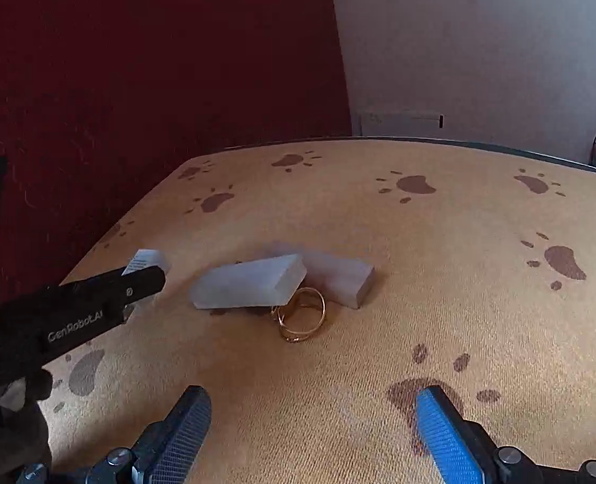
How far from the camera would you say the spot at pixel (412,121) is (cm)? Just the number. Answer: 145.5
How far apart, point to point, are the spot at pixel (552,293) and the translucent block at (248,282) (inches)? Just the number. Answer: 8.3
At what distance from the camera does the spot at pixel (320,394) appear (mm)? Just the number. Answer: 162
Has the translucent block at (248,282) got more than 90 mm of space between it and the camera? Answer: Yes.
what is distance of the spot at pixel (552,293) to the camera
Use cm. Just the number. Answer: 18.1
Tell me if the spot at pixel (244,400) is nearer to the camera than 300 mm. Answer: Yes.
